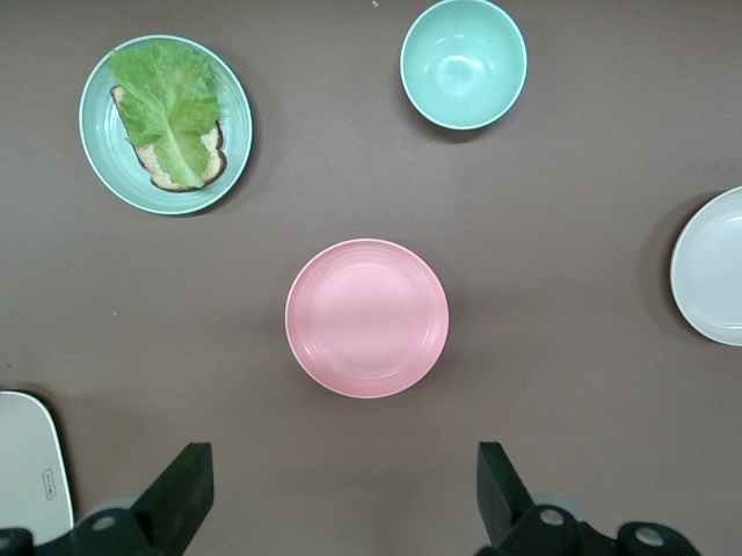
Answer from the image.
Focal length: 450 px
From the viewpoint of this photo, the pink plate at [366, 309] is 22.3 inches away.
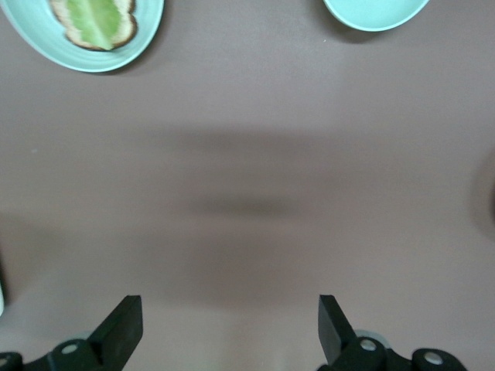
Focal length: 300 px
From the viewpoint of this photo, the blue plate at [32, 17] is 14.8 inches away.
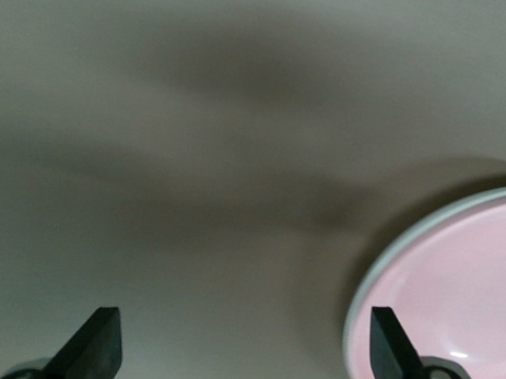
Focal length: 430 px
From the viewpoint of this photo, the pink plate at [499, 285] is 10.5 inches away.
